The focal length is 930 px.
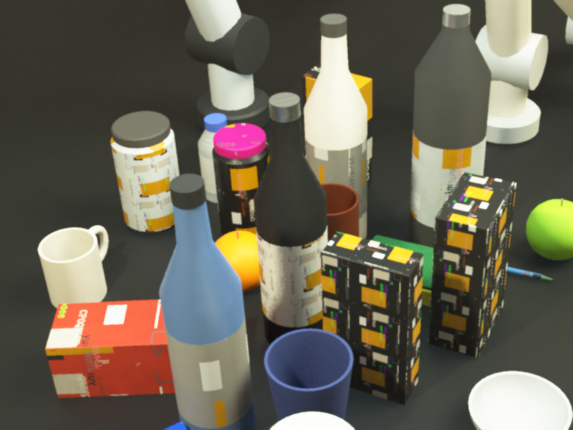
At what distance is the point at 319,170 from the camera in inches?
45.03

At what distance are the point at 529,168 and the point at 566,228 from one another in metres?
0.235

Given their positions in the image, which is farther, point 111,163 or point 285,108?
point 111,163

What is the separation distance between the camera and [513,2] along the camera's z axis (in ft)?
4.125

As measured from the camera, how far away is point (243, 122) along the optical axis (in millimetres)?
1443

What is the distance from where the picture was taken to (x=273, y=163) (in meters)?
0.941

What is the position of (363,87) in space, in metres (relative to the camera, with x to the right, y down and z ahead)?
(0.101, -0.166, 1.220)

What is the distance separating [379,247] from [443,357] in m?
0.190

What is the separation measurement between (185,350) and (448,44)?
1.510ft

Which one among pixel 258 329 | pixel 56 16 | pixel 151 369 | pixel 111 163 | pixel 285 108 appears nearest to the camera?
pixel 285 108

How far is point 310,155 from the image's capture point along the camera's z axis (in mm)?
1144

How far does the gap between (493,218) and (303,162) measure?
0.660ft

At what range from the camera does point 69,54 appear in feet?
5.703

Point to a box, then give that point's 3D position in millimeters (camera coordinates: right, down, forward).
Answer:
[109, 350], at (-184, 140, 972)

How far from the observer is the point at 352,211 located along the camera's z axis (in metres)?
1.093

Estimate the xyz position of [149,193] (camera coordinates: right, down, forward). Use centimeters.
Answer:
(-17.8, -2.8, 121.4)

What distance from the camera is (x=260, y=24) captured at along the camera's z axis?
1.398m

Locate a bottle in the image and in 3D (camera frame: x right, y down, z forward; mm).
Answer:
(289, 228), at (3, 13, 952)

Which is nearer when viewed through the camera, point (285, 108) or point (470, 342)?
point (285, 108)
